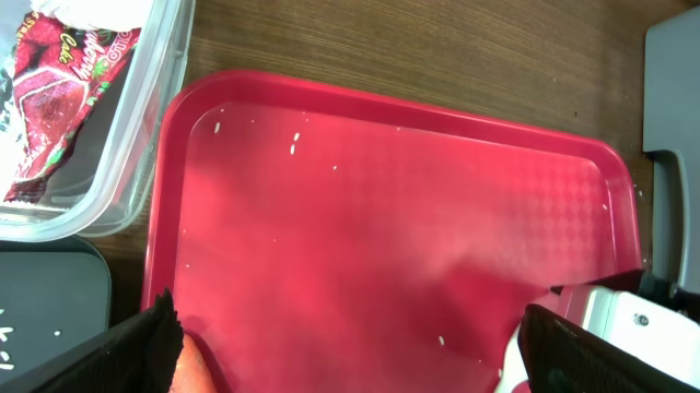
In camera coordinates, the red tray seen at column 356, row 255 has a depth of 242 millimeters.
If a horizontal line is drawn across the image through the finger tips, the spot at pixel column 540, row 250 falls above it.
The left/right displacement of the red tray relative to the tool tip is 4 millimeters right.
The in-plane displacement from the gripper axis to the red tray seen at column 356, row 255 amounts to 4 millimeters right and 70 millimeters down.
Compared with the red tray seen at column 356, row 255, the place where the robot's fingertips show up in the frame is lower.
